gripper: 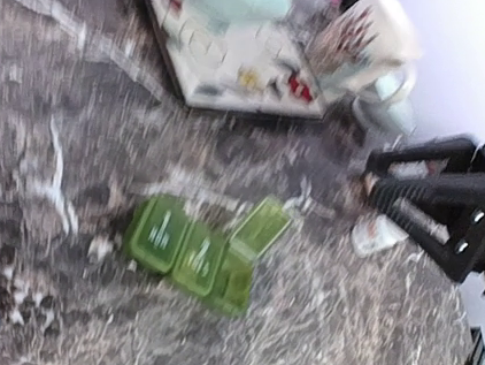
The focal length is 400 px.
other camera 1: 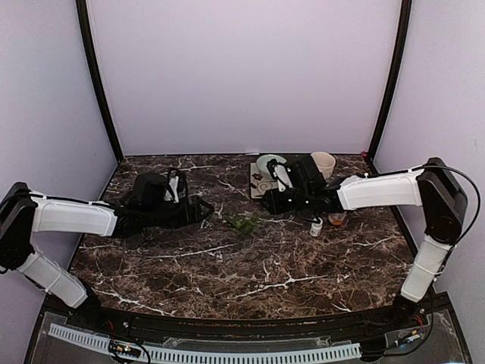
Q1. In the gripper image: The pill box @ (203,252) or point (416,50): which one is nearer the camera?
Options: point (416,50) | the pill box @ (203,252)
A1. the pill box @ (203,252)

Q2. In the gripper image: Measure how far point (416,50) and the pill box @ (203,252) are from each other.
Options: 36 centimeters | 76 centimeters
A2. 36 centimeters

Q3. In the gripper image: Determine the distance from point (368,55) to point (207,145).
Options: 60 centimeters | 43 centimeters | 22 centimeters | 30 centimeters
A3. 22 centimeters

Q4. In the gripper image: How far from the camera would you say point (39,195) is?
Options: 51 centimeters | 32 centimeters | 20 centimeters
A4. 20 centimeters

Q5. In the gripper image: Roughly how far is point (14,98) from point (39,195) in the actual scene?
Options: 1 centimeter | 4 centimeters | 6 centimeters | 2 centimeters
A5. 6 centimeters

